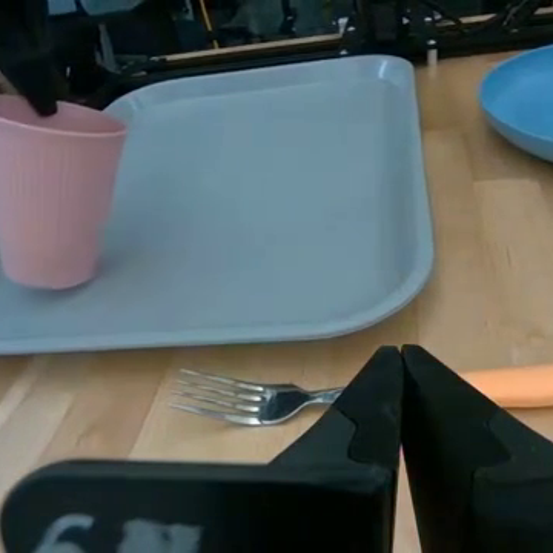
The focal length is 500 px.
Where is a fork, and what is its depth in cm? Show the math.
Location: (260, 404)
Opposite edges: (253, 424), (258, 383)
Size in the image = √((258 − 253)² + (424 − 383)²) = 41 px
True size ≈ 2.2 cm
Depth = focal length × true size / size in the image = 500 × 2.2 / 41 = 26.8 cm
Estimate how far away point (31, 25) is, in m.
0.292
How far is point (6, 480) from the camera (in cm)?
23.8
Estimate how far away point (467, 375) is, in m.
0.237
